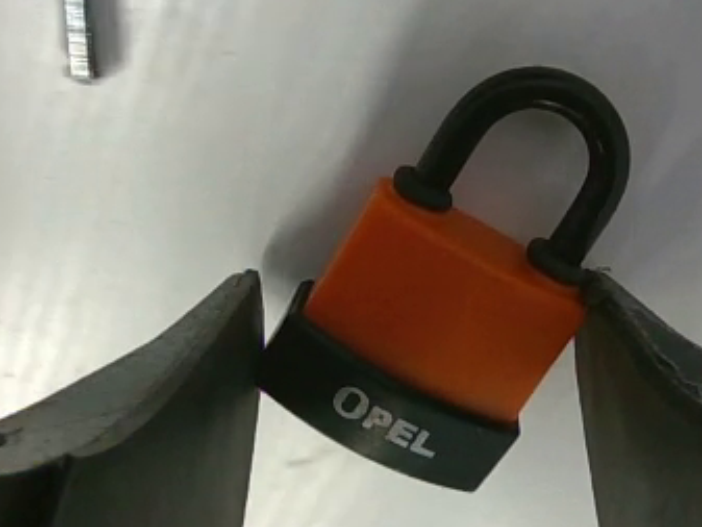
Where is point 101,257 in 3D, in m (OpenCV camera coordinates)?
(-0.048, -0.001, 0.163)

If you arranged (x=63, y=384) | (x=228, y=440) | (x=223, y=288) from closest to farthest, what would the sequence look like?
(x=228, y=440) → (x=223, y=288) → (x=63, y=384)

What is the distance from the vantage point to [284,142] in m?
0.14

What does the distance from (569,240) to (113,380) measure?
75mm

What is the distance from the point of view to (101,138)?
0.489 feet

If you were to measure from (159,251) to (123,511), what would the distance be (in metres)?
0.09

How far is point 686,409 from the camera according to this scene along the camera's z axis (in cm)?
8.4

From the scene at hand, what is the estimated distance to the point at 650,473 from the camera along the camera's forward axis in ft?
0.31

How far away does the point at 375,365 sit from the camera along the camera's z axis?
5.28 inches

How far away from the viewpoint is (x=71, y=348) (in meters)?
0.18

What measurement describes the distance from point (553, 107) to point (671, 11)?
0.02m

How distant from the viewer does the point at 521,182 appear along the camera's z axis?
14.0 cm

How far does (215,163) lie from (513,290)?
58mm

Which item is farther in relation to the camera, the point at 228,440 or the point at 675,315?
the point at 675,315

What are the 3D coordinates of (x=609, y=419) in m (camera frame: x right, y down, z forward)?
(0.037, 0.023, 0.117)

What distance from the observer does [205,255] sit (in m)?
0.16

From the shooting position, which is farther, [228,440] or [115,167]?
[115,167]

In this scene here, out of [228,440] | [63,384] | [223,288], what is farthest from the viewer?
[63,384]

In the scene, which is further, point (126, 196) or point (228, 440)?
point (126, 196)

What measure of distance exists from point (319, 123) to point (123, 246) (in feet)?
0.16

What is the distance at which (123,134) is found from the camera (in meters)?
0.15

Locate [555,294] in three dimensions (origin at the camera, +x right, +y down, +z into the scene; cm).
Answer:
(3.3, 0.5, 13.0)
